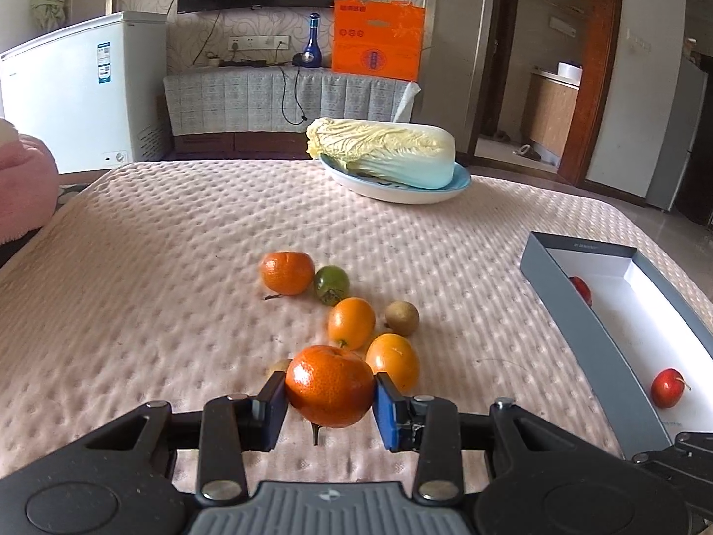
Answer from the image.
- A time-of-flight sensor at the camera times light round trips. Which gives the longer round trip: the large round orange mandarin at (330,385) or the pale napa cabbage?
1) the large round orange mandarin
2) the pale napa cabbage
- 2
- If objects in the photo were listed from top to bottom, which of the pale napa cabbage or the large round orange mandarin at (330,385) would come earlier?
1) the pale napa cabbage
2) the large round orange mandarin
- 1
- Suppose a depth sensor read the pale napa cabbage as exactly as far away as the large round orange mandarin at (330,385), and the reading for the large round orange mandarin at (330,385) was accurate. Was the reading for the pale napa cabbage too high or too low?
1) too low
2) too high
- 1
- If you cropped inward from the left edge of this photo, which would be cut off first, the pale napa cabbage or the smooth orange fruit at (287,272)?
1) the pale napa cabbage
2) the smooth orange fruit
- 2
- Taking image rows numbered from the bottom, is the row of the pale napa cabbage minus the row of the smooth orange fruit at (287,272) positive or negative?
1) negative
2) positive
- 2
